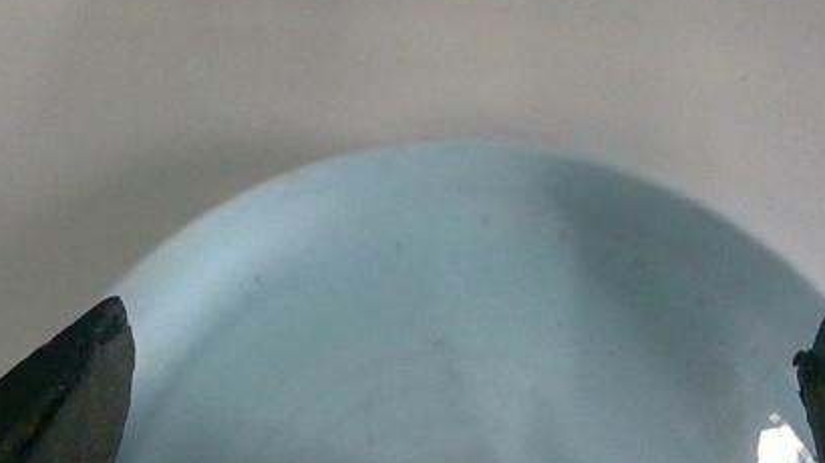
The pale blue plate has a depth from the camera of 17.3cm.
